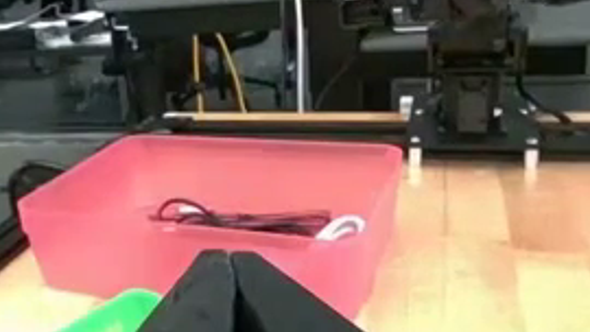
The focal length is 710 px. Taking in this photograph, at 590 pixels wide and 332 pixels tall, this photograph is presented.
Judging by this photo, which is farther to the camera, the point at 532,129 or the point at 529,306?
the point at 532,129

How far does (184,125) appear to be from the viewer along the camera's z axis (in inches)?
34.33

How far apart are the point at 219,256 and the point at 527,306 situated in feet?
1.368

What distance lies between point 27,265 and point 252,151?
0.701ft

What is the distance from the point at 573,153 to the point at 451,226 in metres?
0.203

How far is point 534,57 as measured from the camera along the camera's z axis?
1.022 meters

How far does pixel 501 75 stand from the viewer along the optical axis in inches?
28.44

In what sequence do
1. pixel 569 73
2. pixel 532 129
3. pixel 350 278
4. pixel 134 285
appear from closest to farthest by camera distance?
pixel 350 278 → pixel 134 285 → pixel 532 129 → pixel 569 73

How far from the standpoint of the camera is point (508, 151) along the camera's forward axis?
73.5cm

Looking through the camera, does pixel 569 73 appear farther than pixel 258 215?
Yes

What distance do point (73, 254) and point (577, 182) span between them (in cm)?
45.4

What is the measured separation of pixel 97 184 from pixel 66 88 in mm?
3149

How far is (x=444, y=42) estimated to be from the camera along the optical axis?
70.9 cm

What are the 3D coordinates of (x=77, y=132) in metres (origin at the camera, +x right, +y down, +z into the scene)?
(-1.145, -0.178, 3.586)

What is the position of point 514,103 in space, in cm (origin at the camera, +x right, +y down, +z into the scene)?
(21.9, -6.4, 77.8)

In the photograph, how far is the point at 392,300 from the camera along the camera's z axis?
0.492m

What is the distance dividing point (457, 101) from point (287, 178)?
0.219m

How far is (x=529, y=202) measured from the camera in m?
0.650

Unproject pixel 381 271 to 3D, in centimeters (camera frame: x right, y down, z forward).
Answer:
(5.9, 7.6, 53.0)

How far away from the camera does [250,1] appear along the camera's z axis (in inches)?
41.99

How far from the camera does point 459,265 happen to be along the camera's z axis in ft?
1.772

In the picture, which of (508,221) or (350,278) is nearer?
(350,278)

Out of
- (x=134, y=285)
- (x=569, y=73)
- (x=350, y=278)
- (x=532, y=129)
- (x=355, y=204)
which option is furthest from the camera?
(x=569, y=73)
